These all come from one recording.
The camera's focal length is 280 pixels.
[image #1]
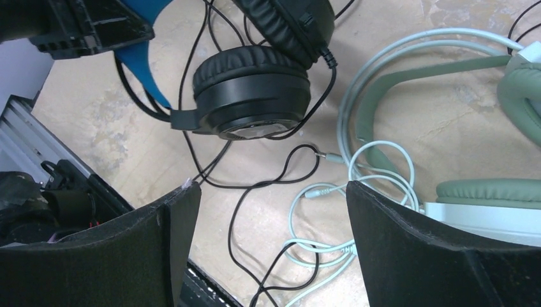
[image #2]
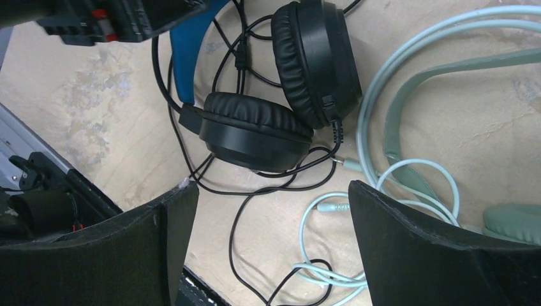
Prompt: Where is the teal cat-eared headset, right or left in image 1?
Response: right

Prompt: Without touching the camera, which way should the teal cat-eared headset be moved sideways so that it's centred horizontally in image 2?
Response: left

